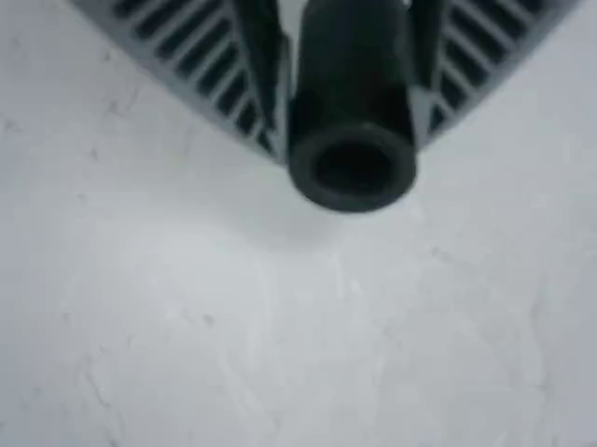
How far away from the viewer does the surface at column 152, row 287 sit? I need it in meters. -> Somewhere near 0.157 m.
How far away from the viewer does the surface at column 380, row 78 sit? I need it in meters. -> Somewhere near 0.079 m.
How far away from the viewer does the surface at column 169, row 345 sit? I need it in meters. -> Somewhere near 0.155 m.
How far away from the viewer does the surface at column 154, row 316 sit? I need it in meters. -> Somewhere near 0.156 m.
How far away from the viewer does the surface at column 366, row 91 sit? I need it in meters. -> Somewhere near 0.079 m.
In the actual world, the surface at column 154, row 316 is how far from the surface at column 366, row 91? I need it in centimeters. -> It comes to 11.9 cm.
